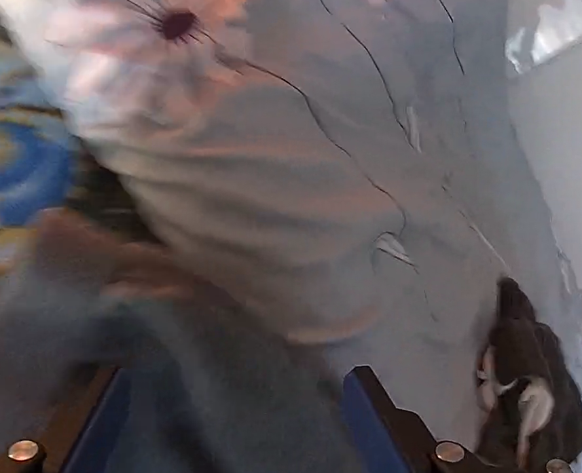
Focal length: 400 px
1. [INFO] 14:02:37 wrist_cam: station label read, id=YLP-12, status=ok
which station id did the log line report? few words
Station id YLP-12
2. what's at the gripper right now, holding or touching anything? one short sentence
There is dark grey cloth at the fingers, but it isn't clear whether they are gripping it.
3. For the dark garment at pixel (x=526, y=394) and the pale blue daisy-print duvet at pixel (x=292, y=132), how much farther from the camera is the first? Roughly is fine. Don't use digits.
Four inches.
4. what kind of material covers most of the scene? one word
Fabric
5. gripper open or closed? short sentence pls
The gripper is open.
